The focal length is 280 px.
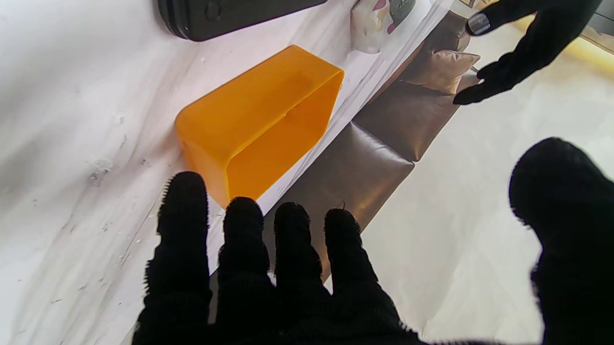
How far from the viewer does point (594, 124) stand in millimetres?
736

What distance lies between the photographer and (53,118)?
0.468ft

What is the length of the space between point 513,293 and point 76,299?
67.3 cm

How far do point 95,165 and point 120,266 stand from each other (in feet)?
0.464

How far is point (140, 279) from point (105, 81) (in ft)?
0.844

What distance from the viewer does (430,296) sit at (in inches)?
20.71

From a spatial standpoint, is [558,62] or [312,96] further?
[558,62]

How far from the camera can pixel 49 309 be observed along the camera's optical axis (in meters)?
0.226

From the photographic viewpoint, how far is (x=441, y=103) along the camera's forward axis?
0.756 metres

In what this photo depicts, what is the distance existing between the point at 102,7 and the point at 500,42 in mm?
1075

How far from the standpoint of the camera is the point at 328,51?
1.192 ft

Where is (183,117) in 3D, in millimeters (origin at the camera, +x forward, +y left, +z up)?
(212, 96, 43)

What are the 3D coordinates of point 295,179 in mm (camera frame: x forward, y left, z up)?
(616, 27, -16)

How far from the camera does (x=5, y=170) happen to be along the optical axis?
13.8cm

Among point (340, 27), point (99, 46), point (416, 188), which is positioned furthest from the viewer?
point (416, 188)

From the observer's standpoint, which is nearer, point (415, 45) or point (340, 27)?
point (340, 27)

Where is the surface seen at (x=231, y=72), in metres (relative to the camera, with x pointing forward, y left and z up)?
(0.234, 0.065, 0.085)

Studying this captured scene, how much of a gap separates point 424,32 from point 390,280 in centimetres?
68.7

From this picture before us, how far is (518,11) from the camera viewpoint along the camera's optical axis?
0.815 ft

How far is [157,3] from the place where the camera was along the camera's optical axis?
0.151m

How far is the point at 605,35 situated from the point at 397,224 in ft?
3.177

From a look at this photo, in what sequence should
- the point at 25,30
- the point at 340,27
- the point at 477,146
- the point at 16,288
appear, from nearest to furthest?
the point at 25,30, the point at 16,288, the point at 340,27, the point at 477,146
